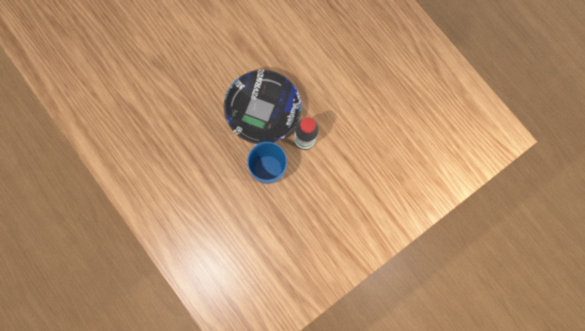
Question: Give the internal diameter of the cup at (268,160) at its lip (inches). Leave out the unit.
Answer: 3.1

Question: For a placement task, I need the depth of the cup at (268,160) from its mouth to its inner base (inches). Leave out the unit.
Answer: 3.7

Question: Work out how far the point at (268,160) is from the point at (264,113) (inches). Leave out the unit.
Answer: 4.4

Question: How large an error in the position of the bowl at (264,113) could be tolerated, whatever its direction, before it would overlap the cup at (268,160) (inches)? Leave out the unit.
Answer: 0.3

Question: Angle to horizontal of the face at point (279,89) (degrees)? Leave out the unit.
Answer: 41

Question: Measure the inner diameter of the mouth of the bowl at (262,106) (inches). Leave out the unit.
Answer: 6.4

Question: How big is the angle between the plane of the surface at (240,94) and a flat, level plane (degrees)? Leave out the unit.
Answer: 41

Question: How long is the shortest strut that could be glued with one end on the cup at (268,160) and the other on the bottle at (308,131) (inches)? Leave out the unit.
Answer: 1.7

